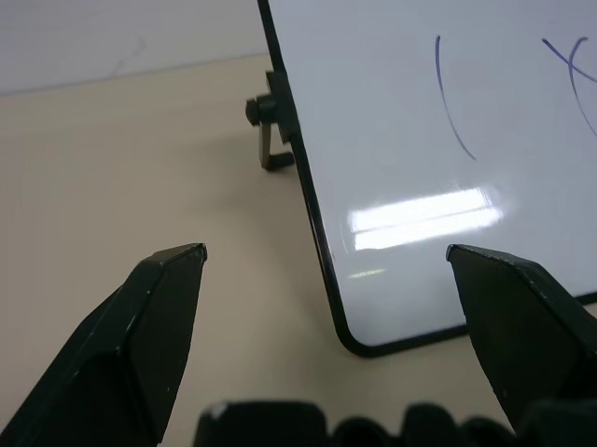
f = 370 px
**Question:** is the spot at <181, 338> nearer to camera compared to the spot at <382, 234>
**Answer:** Yes.

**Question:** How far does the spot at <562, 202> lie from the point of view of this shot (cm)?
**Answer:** 16.4

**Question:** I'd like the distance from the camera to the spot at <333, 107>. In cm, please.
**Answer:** 17.1

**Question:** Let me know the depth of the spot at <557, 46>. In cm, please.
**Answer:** 18.2

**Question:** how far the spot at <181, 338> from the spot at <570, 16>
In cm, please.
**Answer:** 23.6

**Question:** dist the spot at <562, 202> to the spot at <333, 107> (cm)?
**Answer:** 11.2

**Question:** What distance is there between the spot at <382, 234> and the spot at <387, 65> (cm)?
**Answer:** 8.3

